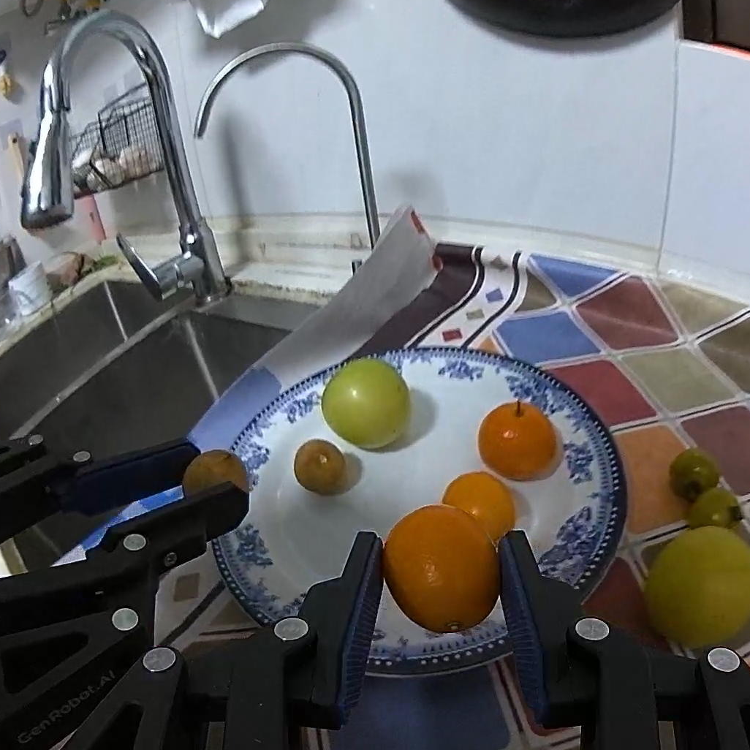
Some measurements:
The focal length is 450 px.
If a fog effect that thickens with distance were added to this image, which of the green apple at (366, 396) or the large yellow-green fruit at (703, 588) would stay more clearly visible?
The large yellow-green fruit.
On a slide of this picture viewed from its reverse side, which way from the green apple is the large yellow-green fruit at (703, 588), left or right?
Left.
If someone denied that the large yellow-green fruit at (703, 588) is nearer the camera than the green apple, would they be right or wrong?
Wrong.
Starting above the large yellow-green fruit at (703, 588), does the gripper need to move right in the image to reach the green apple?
No.
